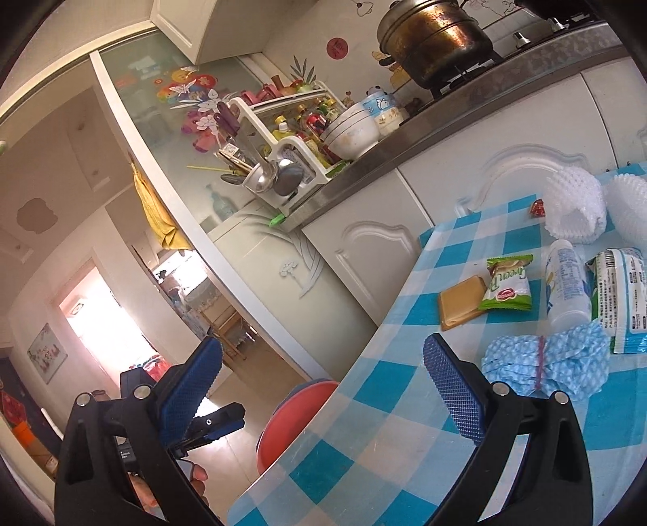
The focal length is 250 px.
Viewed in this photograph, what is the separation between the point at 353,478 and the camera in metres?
0.151

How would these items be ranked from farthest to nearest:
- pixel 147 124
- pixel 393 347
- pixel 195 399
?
1. pixel 147 124
2. pixel 393 347
3. pixel 195 399

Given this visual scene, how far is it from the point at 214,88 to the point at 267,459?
4.030 feet

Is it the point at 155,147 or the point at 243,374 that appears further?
the point at 243,374

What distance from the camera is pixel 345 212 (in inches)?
23.93

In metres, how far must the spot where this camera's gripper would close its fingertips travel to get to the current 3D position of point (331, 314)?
0.763

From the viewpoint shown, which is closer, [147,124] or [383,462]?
[383,462]

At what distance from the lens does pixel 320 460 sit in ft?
0.618

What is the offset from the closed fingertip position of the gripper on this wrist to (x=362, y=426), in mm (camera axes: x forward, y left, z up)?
(72, -34, -114)

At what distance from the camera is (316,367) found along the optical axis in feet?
2.559

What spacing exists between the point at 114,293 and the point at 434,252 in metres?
2.810

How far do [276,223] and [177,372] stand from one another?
71.2 centimetres

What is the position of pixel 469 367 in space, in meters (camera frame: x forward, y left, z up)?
(0.077, -0.054, -0.038)

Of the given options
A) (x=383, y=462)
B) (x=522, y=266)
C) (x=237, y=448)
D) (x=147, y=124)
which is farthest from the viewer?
(x=237, y=448)

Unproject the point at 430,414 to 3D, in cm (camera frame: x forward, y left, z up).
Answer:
(16.7, -8.7, -12.1)

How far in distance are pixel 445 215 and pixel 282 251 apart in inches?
21.56

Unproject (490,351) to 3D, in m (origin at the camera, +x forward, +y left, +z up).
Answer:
(0.138, -0.114, -0.058)

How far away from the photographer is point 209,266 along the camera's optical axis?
664 mm

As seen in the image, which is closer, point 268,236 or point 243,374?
point 268,236

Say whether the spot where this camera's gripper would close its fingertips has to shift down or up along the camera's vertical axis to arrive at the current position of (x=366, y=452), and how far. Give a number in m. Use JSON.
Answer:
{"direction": "down", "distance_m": 0.123}

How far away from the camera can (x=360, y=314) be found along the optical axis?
0.942m

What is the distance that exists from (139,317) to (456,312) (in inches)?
107.17

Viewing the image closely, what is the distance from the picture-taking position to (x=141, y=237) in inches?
114.45

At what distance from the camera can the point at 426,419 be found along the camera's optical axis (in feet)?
0.540

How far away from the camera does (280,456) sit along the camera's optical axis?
0.715 feet

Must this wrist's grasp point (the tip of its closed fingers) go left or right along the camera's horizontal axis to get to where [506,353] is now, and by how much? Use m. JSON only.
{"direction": "right", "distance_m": 0.117}

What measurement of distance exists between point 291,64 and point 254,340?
107.46 inches
